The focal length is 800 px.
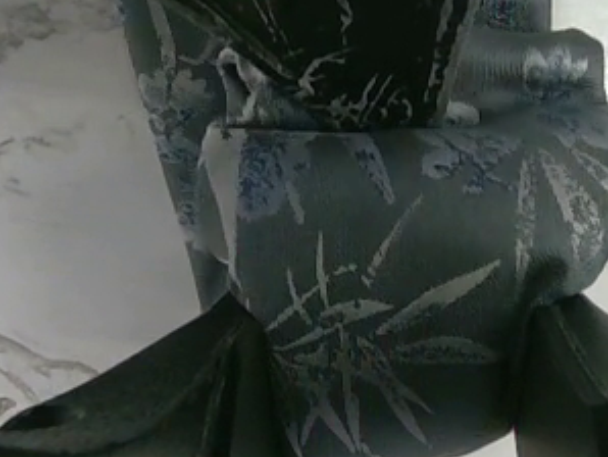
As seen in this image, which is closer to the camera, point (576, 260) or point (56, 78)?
point (576, 260)

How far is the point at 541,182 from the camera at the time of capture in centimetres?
10.6

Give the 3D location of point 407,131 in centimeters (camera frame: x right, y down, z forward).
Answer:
(1.4, -1.3, 10.6)

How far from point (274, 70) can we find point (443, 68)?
2.2 cm

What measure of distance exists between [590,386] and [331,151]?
4.3cm

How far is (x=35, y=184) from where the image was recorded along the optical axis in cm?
15.9

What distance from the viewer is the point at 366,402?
0.360 ft

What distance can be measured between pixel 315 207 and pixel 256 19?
0.97 inches

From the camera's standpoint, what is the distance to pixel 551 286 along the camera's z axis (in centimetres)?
10.7

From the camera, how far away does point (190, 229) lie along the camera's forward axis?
157 mm

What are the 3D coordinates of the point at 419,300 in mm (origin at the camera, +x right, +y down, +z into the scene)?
(15, 9, 105)

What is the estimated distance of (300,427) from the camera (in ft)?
0.369

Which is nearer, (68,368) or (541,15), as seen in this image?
(541,15)

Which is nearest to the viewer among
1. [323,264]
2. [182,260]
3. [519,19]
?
[323,264]

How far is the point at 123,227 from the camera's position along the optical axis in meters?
0.162

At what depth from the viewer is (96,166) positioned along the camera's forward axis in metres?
0.156

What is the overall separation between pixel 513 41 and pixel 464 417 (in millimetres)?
56

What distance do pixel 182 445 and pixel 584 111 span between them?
8.1cm

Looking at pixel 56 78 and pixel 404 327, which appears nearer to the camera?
pixel 404 327

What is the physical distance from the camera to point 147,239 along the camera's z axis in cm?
16.3

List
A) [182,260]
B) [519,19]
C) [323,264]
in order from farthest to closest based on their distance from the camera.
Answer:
[182,260] → [519,19] → [323,264]

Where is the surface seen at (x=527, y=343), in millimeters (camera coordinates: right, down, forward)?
(30, 16, 107)
